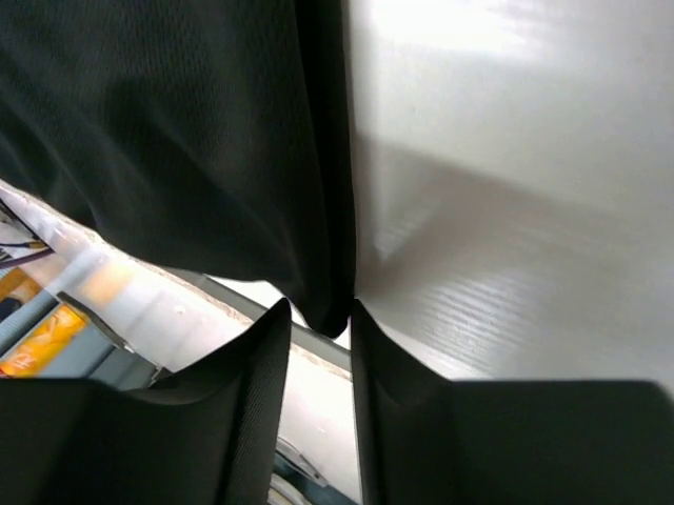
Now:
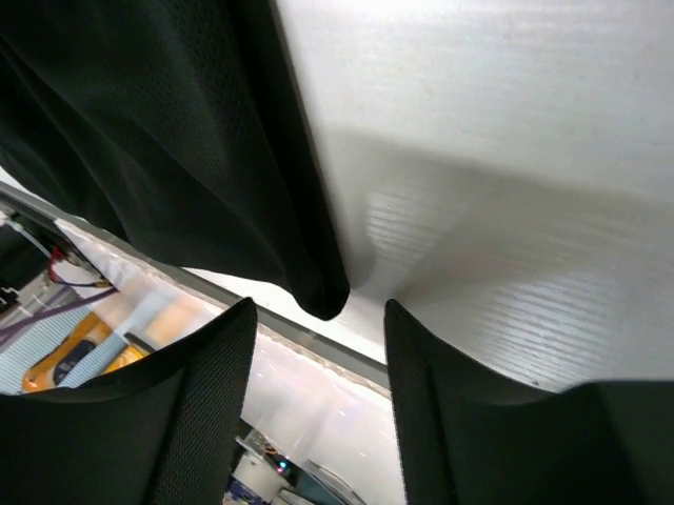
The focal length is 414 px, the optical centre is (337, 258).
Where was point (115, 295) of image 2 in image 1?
[50, 255]
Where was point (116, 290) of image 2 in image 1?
[51, 251]
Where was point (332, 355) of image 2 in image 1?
[306, 343]
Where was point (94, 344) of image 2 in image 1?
[20, 302]
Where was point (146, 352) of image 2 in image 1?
[83, 314]
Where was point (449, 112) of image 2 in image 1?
[527, 137]
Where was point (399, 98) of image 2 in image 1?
[468, 112]
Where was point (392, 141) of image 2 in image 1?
[443, 155]
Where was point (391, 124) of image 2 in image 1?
[447, 138]
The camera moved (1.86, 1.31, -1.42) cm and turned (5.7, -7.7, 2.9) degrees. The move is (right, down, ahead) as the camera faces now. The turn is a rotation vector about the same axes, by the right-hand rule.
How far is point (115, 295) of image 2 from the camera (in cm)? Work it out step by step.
In image 1: (50, 255)
Lens distortion: small
With the camera's turn undone = (50, 255) rotated by (-5.7, 7.7, -2.9) degrees = (126, 307)
Parallax in y = 307 - 295 = 12 px
Pixels from centre = 307 - 258 = 49 px
Depth = (focal length × move down - pixels from centre × move ahead) / parallax = (414 × 1.31 - 49 × (-1.42)) / 12 = (542.34 - (-69.58)) / 12 = 611.92 / 12 = 51.0 cm
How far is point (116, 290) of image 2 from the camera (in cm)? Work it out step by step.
In image 1: (51, 251)
Lens distortion: small
With the camera's turn undone = (51, 251) rotated by (-5.7, 7.7, -2.9) degrees = (127, 303)
Parallax in y = 303 - 290 = 13 px
Pixels from centre = 303 - 258 = 45 px
Depth = (focal length × move down - pixels from centre × move ahead) / parallax = (414 × 1.31 - 45 × (-1.42)) / 13 = (542.34 - (-63.9)) / 13 = 606.24 / 13 = 46.6 cm
